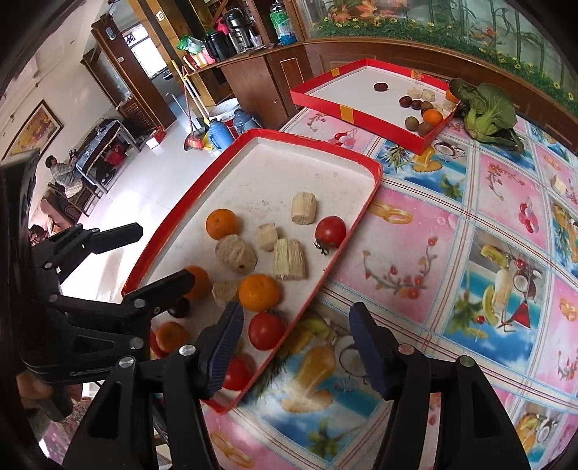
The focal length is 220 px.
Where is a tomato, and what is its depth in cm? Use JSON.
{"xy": [266, 331], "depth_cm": 17.1}
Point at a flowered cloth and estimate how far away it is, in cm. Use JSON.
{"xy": [470, 231], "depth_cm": 18.5}
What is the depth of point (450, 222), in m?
0.196
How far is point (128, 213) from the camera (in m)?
1.817
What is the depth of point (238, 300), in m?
0.200
